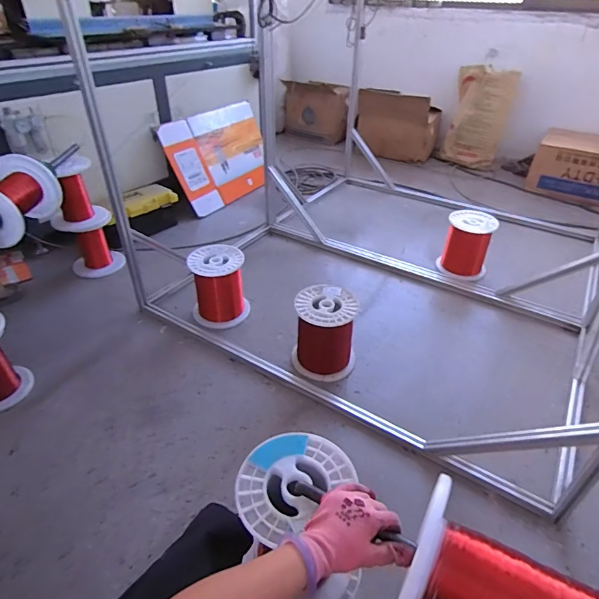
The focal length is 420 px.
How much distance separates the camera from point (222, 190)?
90.24 inches

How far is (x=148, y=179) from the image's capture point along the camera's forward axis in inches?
86.36

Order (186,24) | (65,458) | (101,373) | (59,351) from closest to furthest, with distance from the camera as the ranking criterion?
(65,458) < (101,373) < (59,351) < (186,24)

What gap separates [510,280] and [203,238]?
146.6 centimetres

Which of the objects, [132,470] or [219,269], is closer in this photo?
[132,470]

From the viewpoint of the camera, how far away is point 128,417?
1195 millimetres

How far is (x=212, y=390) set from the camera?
1.280m

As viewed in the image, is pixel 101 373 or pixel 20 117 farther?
pixel 20 117

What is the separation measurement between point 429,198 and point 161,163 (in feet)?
5.085

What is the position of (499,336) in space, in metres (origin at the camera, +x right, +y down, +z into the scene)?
(0.744, 0.139, 1.554)

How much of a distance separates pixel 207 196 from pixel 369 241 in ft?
2.900

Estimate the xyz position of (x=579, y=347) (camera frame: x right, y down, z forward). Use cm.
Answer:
(92.3, 15.7, 137.9)

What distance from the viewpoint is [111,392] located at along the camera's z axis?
1272 mm

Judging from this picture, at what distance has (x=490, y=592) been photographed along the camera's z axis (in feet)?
1.438

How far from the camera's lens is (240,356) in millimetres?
1395

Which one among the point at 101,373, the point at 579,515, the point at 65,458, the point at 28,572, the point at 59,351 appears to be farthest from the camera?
the point at 59,351

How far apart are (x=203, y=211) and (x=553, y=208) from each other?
1950 mm

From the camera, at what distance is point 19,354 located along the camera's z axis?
148.0cm

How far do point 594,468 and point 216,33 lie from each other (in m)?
2.498

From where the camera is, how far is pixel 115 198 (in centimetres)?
135.8

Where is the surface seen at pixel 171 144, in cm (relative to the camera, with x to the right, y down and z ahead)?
(-62.2, -75.5, 203.1)

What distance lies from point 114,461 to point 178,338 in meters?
0.473

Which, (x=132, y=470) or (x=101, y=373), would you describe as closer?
(x=132, y=470)
